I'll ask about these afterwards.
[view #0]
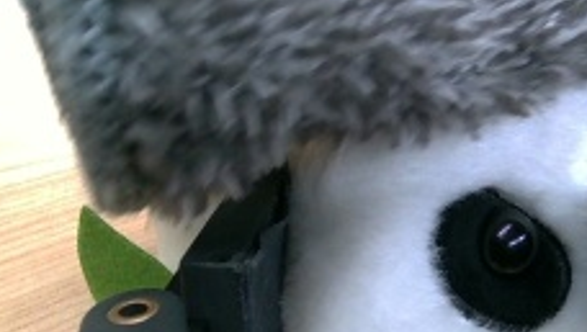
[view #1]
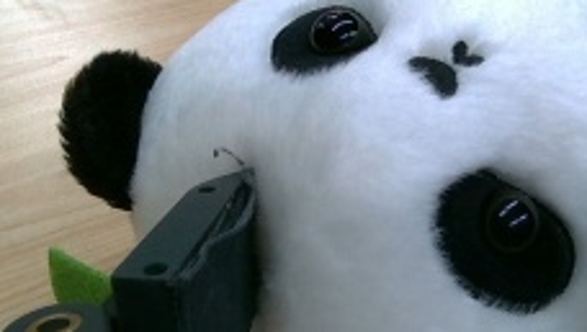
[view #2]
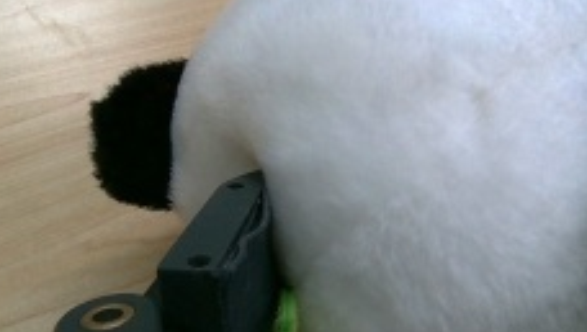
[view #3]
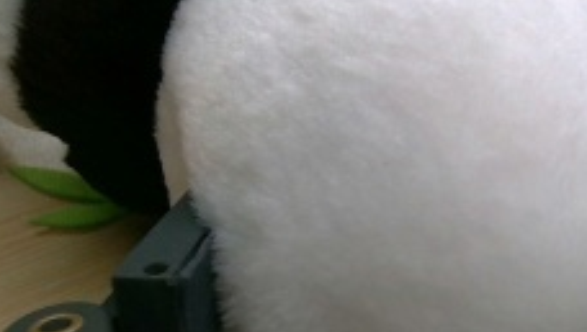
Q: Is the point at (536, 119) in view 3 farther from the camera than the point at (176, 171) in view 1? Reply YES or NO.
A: NO
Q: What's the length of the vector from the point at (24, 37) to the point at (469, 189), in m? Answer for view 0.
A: 0.209 m
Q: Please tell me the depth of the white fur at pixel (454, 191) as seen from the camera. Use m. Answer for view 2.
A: 0.078 m
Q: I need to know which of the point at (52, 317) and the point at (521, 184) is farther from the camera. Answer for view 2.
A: the point at (52, 317)
